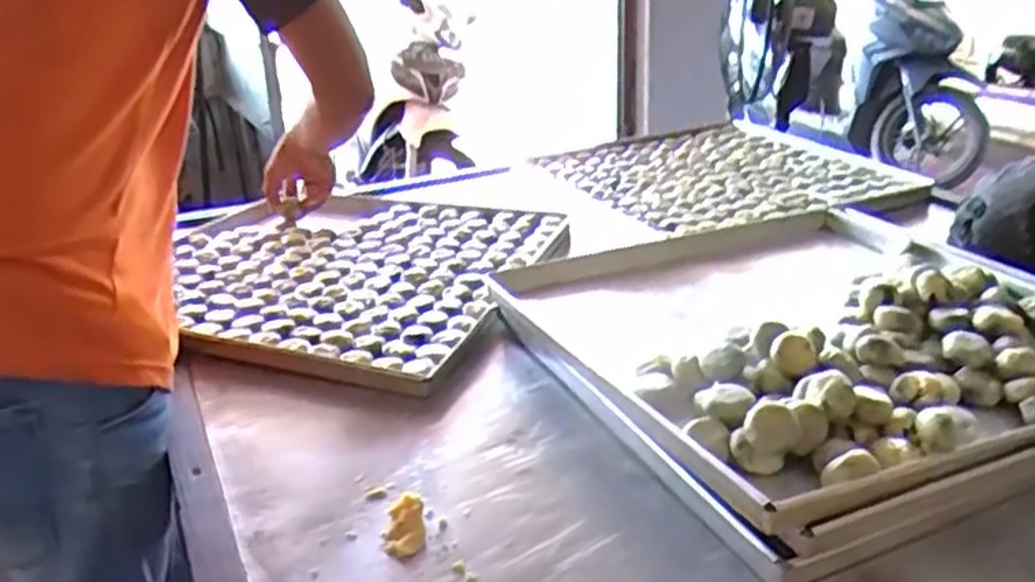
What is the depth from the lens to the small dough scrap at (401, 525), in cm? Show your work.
Edges: (404, 491), (404, 559)
Actual size across the view ≈ 5.4 cm
Apparent size = 559 - 491 = 68 px
Focal length ≈ 870 px
Depth = focal length · actual size / apparent size = 870 · 5.4 / 68 = 69.1 cm
